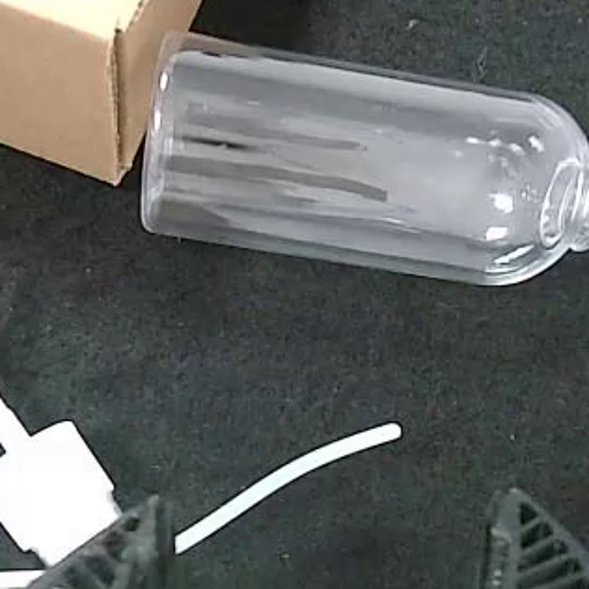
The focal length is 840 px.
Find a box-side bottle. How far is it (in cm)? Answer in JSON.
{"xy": [355, 159], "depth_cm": 17.3}
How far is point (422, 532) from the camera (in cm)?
19.1
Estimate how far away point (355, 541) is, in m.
0.189
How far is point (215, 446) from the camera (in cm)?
19.2
